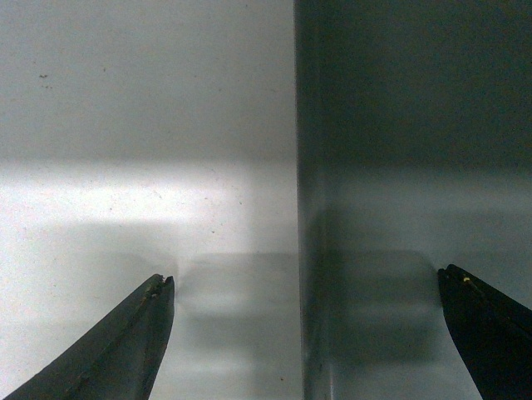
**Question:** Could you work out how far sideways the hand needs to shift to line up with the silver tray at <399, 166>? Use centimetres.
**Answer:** right: 3.2cm

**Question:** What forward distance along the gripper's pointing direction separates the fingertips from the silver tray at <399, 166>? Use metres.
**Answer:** 0.026m

